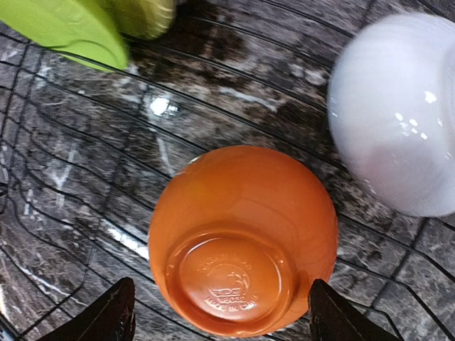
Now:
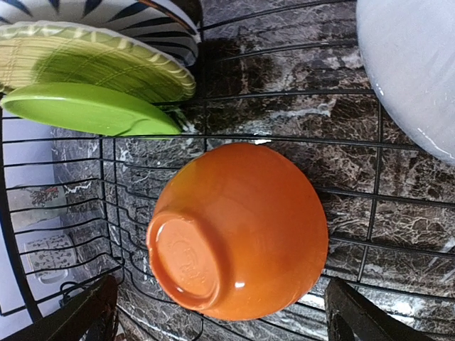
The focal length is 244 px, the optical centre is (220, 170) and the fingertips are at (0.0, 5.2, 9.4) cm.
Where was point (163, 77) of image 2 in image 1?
[137, 8]
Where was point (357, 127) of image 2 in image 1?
[293, 131]
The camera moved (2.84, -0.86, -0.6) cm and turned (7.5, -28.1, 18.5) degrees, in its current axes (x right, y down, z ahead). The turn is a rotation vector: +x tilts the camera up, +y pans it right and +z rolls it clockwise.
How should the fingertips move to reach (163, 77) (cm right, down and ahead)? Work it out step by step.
In image 1: (137, 8)
Lens distortion: too large to triangulate
Estimated depth ~ 15.5 cm
Right of the camera ~ -3.9 cm
Down from the camera ~ -6.3 cm
Offset = (right, down, depth) - fingertips = (-3.9, -6.3, 15.5) - (0.0, 5.2, 9.4) = (-3.9, -11.5, 6.1) cm
If I closed now, would that point be between the fingertips? no
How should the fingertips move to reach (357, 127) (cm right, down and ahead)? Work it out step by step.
In image 1: (293, 131)
Lens distortion: too large to triangulate
Estimated depth ~ 12.7 cm
Right of the camera ~ 8.1 cm
Down from the camera ~ -2.6 cm
Offset = (right, down, depth) - fingertips = (8.1, -2.6, 12.7) - (0.0, 5.2, 9.4) = (8.1, -7.8, 3.3) cm
If I closed now, would that point be between the fingertips? no
